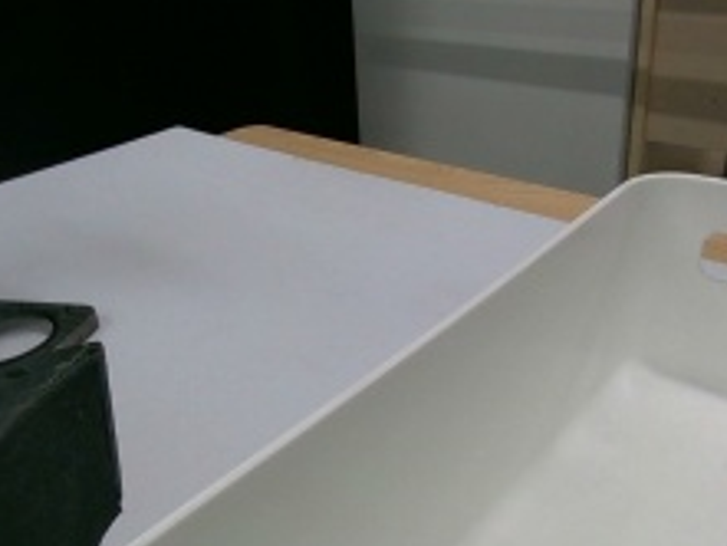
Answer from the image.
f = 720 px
(1) How far away from the viewer does the spot at pixel (511, 314) sit in cm?
Solution: 23.1 centimetres
(2) At what distance from the camera does the white bin at (557, 481) appear in cm?
Solution: 26.5 centimetres
(3) Please report how much more distance separates the camera from the spot at pixel (333, 129) than from the spot at pixel (116, 175). Answer in cm.
Solution: 105.2 centimetres
(4) Tell which is farther away: the spot at pixel (501, 116) or the spot at pixel (166, 287).
Solution: The spot at pixel (501, 116)
(5) What's the depth to the spot at pixel (689, 481) in cm?
Solution: 25.9 centimetres
(6) Could you work out the distance between the spot at pixel (116, 175) and the white bin at (557, 481) in cm?
Solution: 52.0 centimetres
(7) Roughly how far is the spot at pixel (511, 314) from the spot at pixel (501, 116) in the actual scene in cm?
Solution: 152.8 centimetres
